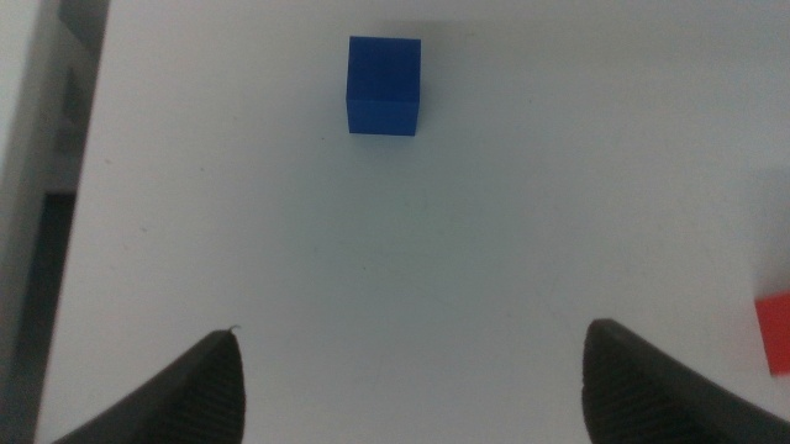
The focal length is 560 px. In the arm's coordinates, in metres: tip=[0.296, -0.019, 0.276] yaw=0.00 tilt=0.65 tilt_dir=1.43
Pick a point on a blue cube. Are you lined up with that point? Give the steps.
Blue cube: at (383, 84)
Spot straight below the gripper: (367, 380)
Offset right in the picture ≈ 0.012 m
Offset up in the picture ≈ 0.189 m
Picture right, in the arm's axes = (cos(yaw), sin(yaw)) = (cos(0.00), sin(0.00)) = (1.000, 0.000)
Picture up, in the arm's axes = (-sin(yaw), cos(yaw)) = (0.000, 1.000)
Move = offset right · picture right + offset up · picture up = 0.012 · (1.000, 0.000) + 0.189 · (0.000, 1.000) = (0.012, 0.189) m
Goal = tip + move = (0.296, -0.019) + (0.012, 0.189) = (0.308, 0.170) m
Distance to move = √(0.012² + 0.189²) = 0.189 m
Lined up (within 0.02 m)? 0.189 ≥ 0.02, so no
